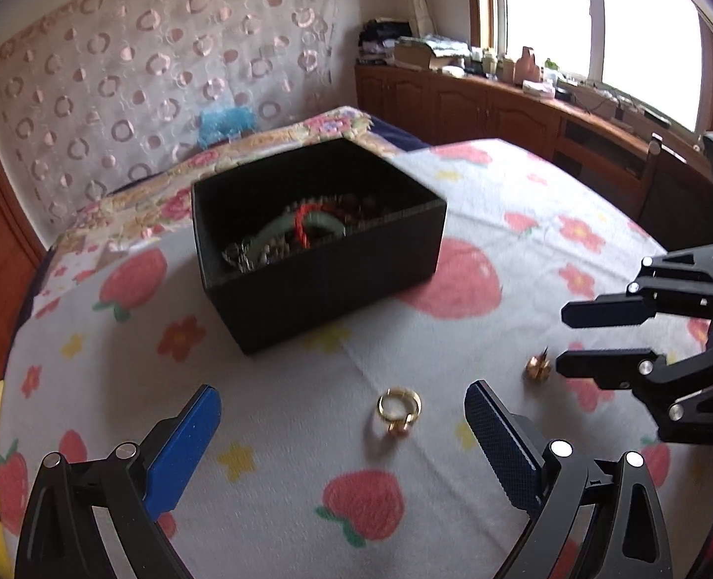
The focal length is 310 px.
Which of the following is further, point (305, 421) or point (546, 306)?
point (546, 306)

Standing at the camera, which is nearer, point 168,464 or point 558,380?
point 168,464

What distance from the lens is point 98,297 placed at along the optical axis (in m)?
0.198

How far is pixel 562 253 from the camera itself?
0.678 feet

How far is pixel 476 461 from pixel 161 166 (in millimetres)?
2115

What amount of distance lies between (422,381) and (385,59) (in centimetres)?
212.0

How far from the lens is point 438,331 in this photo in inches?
6.48

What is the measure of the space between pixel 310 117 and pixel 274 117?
0.257m

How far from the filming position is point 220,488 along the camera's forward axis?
0.355 ft

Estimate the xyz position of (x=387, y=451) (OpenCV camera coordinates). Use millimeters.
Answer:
(14, 72, 122)

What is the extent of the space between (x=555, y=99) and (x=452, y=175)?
130.4 cm

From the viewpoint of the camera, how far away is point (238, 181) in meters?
0.208

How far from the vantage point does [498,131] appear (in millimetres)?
1180

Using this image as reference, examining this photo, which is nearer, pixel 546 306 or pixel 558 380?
pixel 558 380

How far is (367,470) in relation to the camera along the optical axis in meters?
0.116

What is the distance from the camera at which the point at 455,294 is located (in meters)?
0.183

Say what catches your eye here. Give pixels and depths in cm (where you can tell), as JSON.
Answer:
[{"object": "black box", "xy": [324, 265], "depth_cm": 13.9}, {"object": "wooden cabinet", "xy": [517, 111], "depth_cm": 103.4}, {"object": "gold ring", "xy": [397, 409]}, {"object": "small copper-coloured ornament", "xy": [537, 367], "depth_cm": 14.0}]

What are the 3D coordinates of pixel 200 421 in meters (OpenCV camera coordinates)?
(-0.053, 0.045, 0.088)
